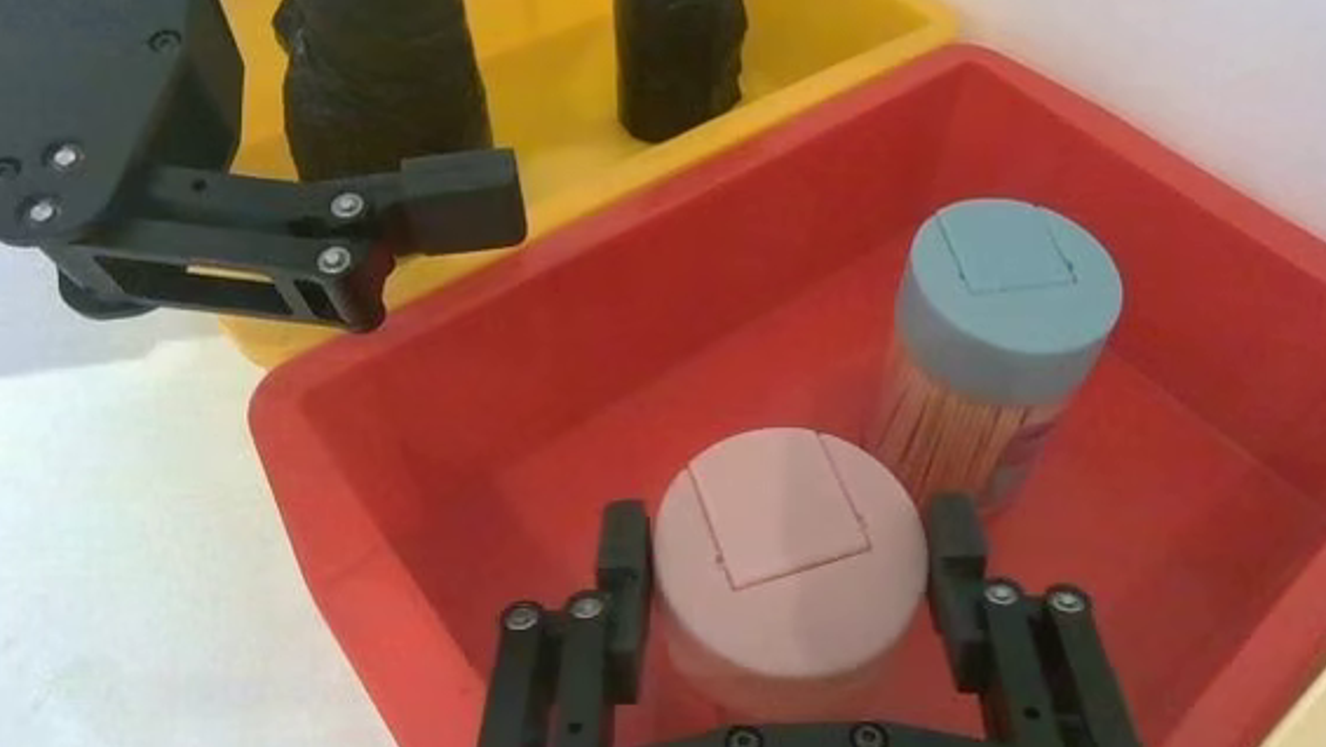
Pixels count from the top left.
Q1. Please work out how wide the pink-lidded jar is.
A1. 1.7in.

